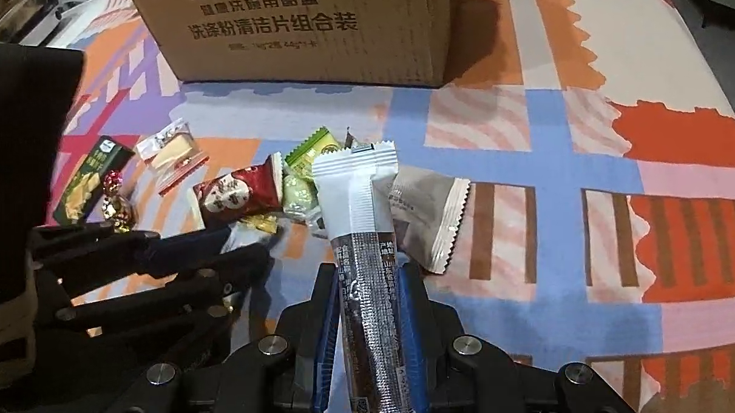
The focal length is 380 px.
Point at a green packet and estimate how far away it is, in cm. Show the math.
Pixel: (320, 142)
Opposite edges: (293, 173), (333, 137)
Apparent size = √((333 − 293)² + (173 − 137)²) = 54 px
Physical size ≈ 3.0 cm
Distance from the camera = focal length × physical size ÷ apparent size = 380 × 3.0 ÷ 54 = 21.1 cm
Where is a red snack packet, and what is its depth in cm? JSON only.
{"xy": [252, 189], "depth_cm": 19.4}
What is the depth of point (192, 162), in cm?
23.6
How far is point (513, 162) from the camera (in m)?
0.194
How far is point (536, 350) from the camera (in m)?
0.135
